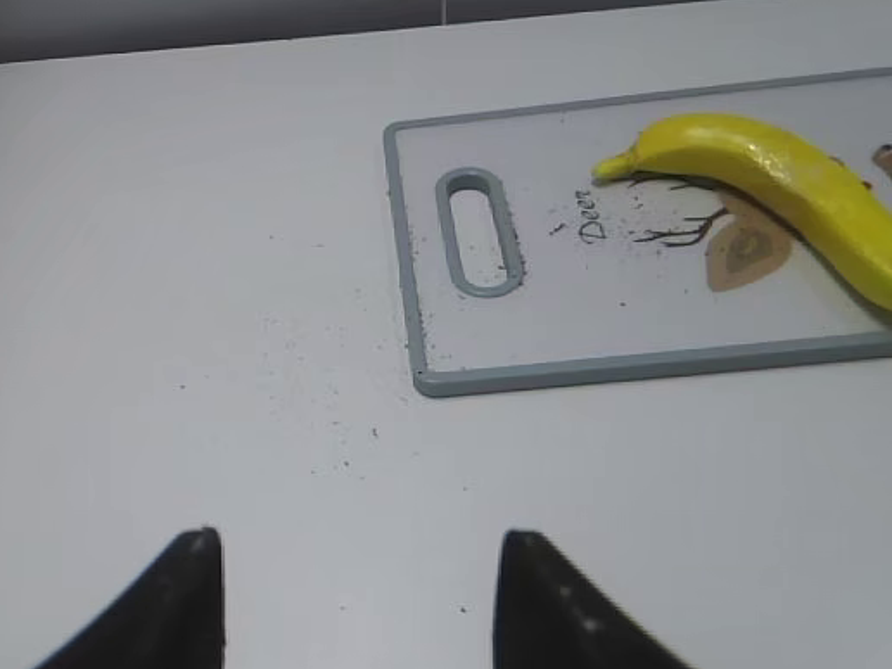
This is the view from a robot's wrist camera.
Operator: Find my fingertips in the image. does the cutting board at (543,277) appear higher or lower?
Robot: The cutting board at (543,277) is higher in the image.
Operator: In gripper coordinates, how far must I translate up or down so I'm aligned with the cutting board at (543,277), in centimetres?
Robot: You'd move 4.2 centimetres down.
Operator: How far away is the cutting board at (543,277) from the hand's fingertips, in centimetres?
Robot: 36.2 centimetres.
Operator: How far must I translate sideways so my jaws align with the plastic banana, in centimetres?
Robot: About 21.9 centimetres to the right.
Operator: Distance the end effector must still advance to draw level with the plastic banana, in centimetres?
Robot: 37.0 centimetres.
